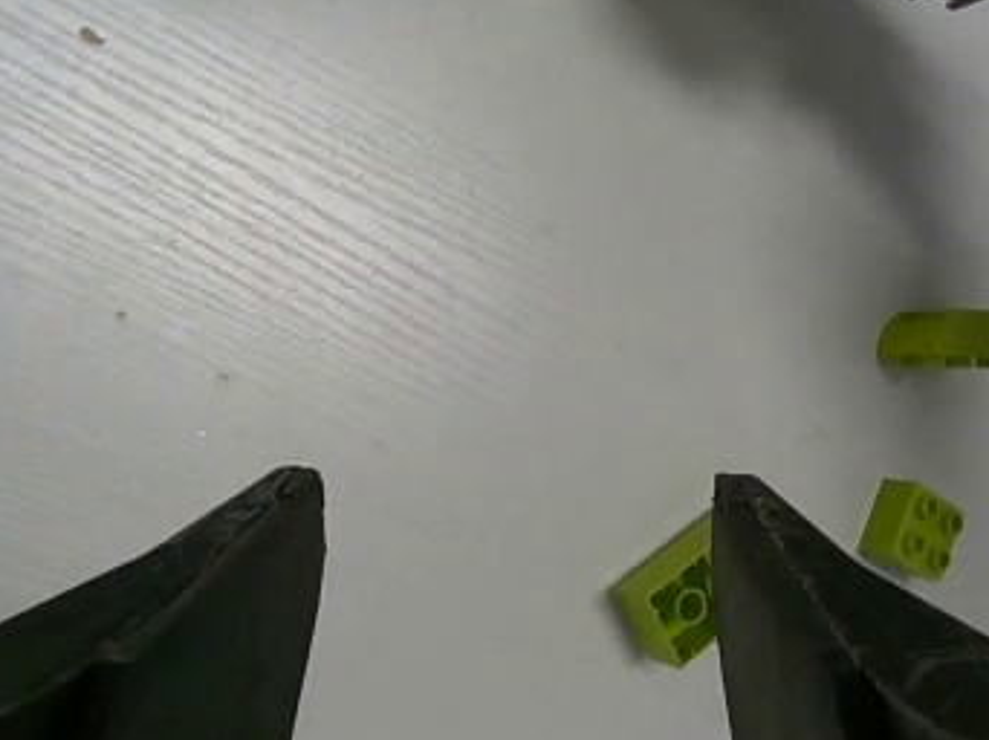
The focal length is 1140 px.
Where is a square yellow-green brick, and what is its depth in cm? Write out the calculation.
Pixel: (912, 530)
Edges: (872, 515), (957, 545)
Apparent span = √((957 − 872)² + (545 − 515)²) = 90 px
True span ≈ 3.8 cm
Distance = focal length × true span / apparent span = 1140 × 3.8 / 90 = 48.1 cm
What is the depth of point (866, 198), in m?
0.471
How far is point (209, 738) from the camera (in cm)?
10.4
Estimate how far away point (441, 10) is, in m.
0.377
